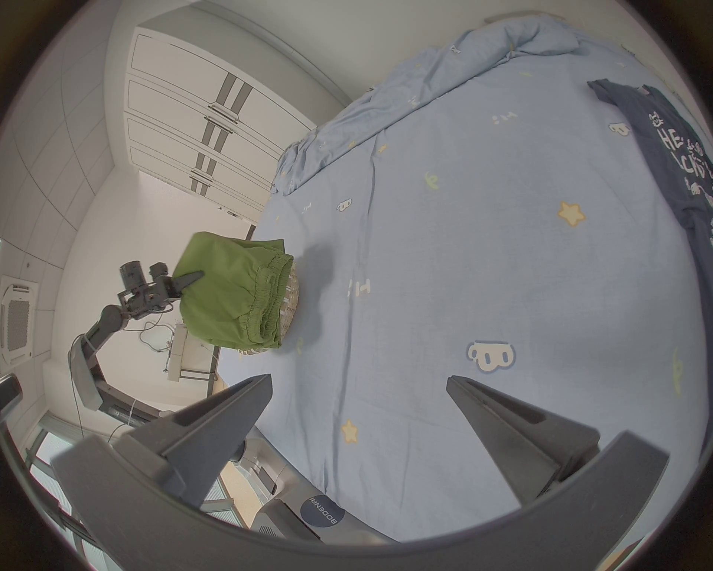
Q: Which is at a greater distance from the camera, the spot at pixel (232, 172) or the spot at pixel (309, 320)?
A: The spot at pixel (232, 172).
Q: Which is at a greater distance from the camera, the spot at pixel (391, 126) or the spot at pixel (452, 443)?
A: The spot at pixel (391, 126).
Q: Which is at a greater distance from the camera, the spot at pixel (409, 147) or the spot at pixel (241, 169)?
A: The spot at pixel (241, 169).
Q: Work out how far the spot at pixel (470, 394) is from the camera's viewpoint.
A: 0.071 meters.
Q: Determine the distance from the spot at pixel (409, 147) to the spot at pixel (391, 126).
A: 0.178 meters.
